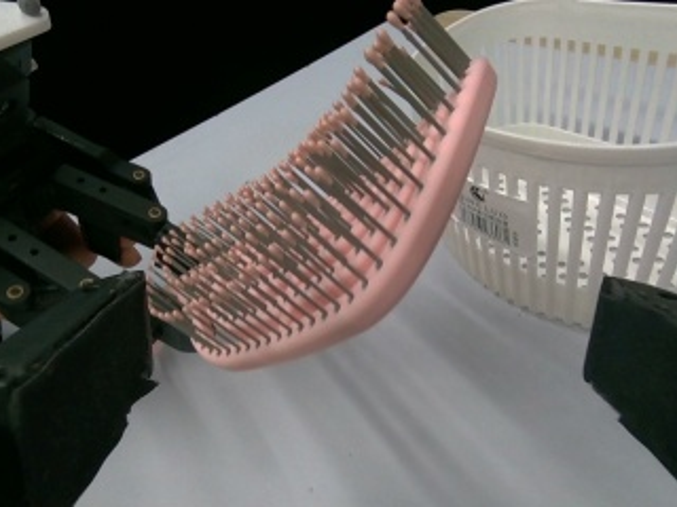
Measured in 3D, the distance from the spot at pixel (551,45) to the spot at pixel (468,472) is 215 millimetres.
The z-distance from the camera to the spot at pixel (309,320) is 102 millimetres.
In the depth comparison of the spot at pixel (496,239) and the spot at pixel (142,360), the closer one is the spot at pixel (142,360).
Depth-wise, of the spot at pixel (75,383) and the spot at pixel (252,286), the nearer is the spot at pixel (75,383).
